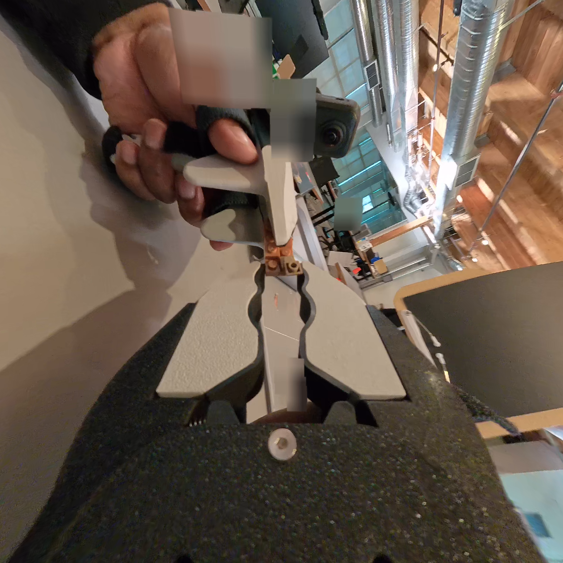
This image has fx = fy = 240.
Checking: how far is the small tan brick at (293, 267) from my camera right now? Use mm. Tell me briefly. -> Roughly 121 mm.
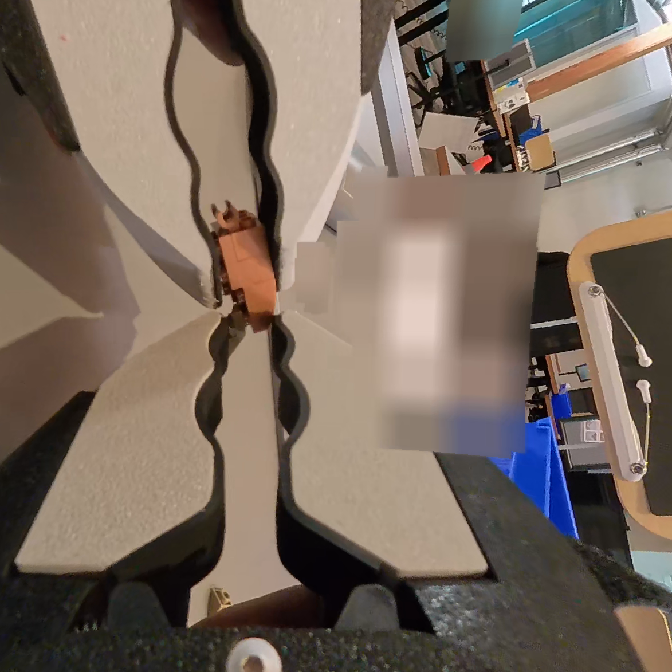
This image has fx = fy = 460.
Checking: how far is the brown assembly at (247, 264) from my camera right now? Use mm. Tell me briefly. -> Roughly 128 mm.
